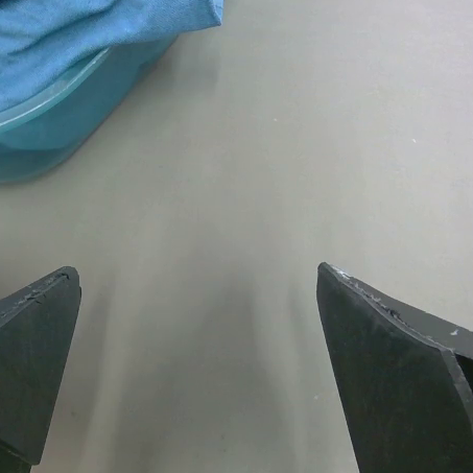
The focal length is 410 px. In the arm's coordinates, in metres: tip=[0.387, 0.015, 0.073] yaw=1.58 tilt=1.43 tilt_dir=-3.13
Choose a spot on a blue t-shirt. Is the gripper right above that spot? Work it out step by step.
Blue t-shirt: at (31, 24)
Spot straight below the gripper: (199, 323)
Gap right in the picture ≈ -0.071 m
Gap up in the picture ≈ 0.101 m
Picture right, in the arm's axes = (cos(yaw), sin(yaw)) = (cos(1.58), sin(1.58)) = (-0.009, 1.000)
Picture up, in the arm's axes = (-sin(yaw), cos(yaw)) = (-1.000, -0.009)
Move = gap right × picture right + gap up × picture up = -0.071 × (-0.009, 1.000) + 0.101 × (-1.000, -0.009) = (-0.100, -0.072) m
New position = tip + move = (0.387, 0.015) + (-0.100, -0.072) = (0.287, -0.057) m
Distance to move = √((-0.100)² + (-0.072)²) = 0.123 m
Lined up (within 0.02 m)? 0.123 ≥ 0.02, so no
